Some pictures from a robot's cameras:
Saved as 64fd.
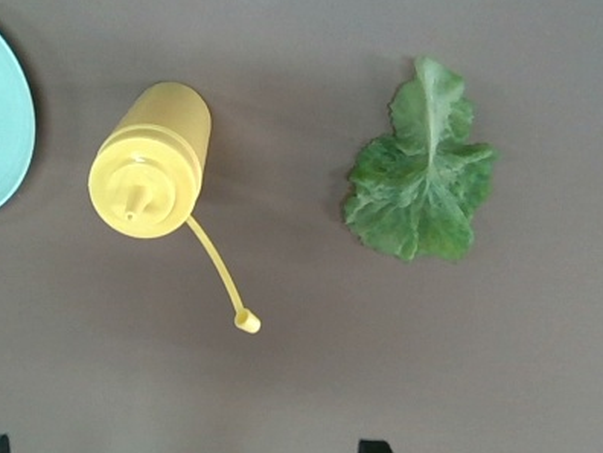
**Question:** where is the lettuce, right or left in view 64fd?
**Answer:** Right

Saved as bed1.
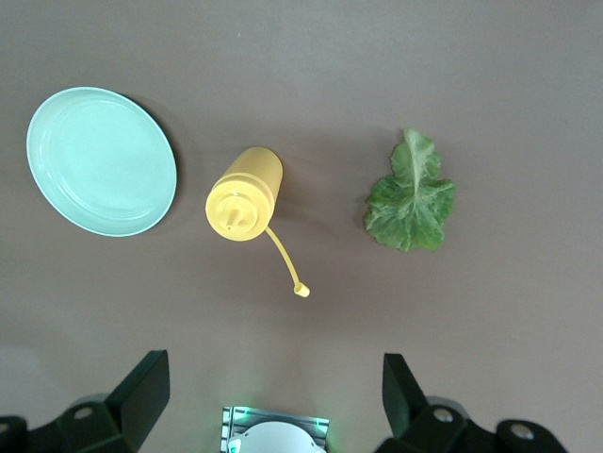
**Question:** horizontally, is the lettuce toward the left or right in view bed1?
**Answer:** Right

